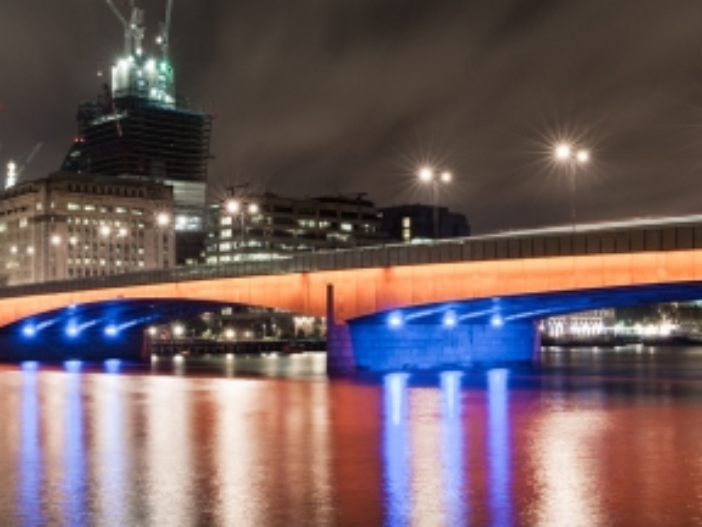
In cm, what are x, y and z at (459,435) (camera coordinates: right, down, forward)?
(359, 568, 3621)

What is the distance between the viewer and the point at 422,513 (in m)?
21.0

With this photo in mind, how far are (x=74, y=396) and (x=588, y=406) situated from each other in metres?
28.5

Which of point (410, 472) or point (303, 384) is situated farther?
point (303, 384)

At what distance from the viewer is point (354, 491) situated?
24.1m

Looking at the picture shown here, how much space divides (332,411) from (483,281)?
28266 millimetres

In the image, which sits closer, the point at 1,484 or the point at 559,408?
the point at 1,484

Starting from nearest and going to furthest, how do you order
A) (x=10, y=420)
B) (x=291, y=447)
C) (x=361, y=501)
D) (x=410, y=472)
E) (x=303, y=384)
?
(x=361, y=501), (x=410, y=472), (x=291, y=447), (x=10, y=420), (x=303, y=384)

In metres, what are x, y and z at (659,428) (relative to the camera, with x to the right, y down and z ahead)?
(11.14, 5.94, 39.37)

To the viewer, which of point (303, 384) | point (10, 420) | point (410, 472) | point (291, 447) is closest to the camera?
point (410, 472)

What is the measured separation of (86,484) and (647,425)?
22.6 m

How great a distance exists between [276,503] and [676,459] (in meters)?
12.3

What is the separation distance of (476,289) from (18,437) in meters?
41.8

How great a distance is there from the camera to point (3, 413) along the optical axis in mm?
48974

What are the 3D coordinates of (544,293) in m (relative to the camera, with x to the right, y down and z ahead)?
(12.60, 1.99, 71.14)

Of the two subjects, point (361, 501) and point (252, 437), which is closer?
point (361, 501)

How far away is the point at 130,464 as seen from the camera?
2925cm

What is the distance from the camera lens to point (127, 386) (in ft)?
236

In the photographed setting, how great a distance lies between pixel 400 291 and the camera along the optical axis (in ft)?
260

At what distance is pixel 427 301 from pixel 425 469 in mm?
49584

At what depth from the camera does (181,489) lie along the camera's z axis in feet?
80.5

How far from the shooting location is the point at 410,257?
78.5 m

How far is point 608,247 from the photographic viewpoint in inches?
2644
